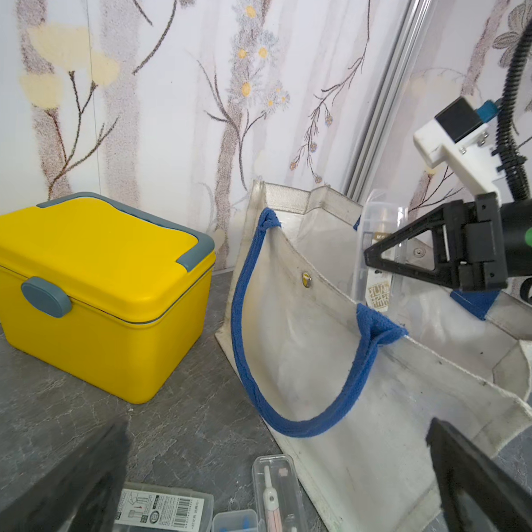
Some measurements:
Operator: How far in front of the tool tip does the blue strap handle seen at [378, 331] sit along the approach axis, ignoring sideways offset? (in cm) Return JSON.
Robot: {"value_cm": 8.9}
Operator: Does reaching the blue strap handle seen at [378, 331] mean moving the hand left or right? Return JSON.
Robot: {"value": "right"}
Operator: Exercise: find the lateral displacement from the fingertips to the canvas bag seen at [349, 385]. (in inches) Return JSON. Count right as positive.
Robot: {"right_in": 1.9}
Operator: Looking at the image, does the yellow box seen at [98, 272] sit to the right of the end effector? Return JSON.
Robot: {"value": false}
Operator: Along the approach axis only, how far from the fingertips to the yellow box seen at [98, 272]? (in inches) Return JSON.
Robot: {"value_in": 7.1}
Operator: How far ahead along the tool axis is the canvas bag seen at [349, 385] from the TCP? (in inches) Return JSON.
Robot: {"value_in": 3.3}
